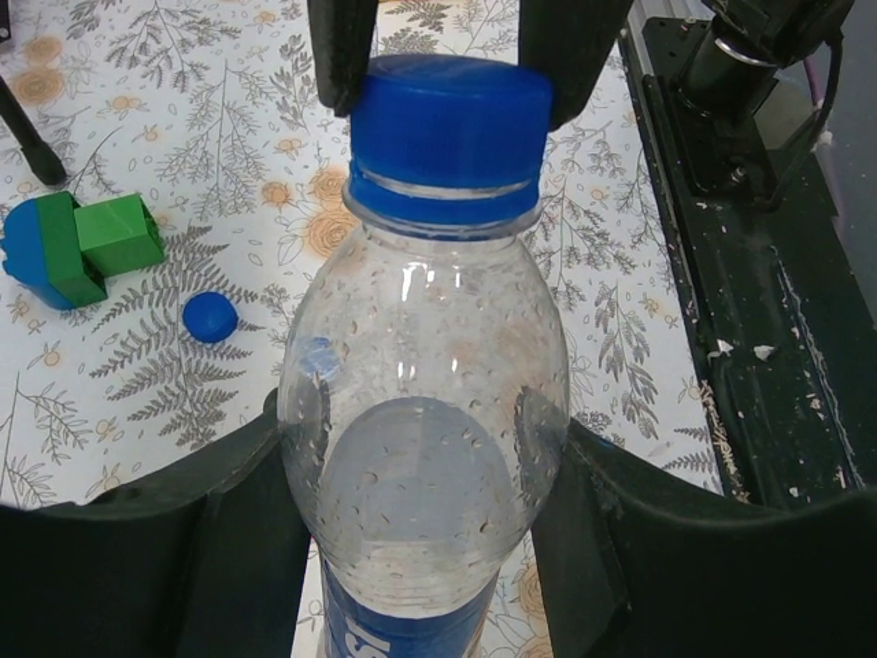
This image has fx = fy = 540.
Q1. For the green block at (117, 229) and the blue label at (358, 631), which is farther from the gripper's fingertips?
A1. The green block

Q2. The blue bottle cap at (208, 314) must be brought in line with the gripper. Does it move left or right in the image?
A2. Right

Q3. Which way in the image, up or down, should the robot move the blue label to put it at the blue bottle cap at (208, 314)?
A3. Up

